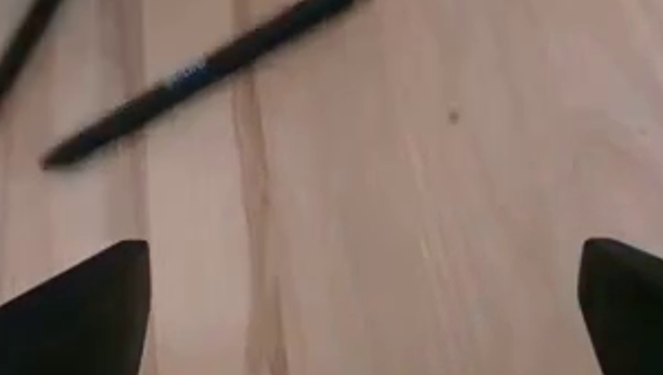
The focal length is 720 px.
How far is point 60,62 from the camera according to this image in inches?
11.39

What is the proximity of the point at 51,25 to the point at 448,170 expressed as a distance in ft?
0.618

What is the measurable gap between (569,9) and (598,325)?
13.2 centimetres

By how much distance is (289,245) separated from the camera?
22.5cm

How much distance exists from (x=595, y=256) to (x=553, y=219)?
0.094 metres

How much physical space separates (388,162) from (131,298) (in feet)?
0.441

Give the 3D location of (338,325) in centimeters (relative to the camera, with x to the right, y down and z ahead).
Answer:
(0.2, 4.0, 21.2)

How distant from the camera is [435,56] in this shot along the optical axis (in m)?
0.223

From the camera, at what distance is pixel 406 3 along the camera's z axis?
23.2 centimetres

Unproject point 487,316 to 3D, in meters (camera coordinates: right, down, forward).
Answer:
(0.042, 0.034, 0.196)

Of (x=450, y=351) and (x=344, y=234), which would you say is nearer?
(x=450, y=351)

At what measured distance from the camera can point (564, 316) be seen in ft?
0.620

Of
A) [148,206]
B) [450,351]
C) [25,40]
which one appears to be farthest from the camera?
[25,40]

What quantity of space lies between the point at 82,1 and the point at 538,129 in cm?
19.8

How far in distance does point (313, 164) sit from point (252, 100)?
0.035m

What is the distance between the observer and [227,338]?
22.5 cm

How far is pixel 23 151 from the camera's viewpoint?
0.931 feet

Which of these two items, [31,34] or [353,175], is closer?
[353,175]

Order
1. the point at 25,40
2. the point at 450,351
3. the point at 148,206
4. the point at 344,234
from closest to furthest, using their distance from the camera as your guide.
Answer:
the point at 450,351
the point at 344,234
the point at 148,206
the point at 25,40

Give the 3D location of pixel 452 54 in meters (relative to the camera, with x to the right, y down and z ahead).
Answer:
(0.037, -0.041, 0.221)

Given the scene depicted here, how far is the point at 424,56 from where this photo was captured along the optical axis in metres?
0.224

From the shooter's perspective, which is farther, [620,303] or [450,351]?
[450,351]

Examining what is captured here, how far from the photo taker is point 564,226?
195 mm
